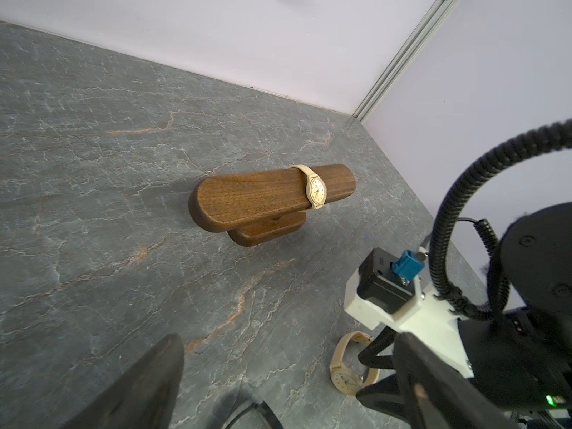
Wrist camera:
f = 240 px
Q1. Looking at the gripper, is the beige watch at (x=315, y=190) off to its left or its right?
(A) right (B) left
A1. A

Q2. Looking at this photo, what's the depth of the beige watch at (x=315, y=190)?
(A) 0.156m (B) 0.294m
A2. B

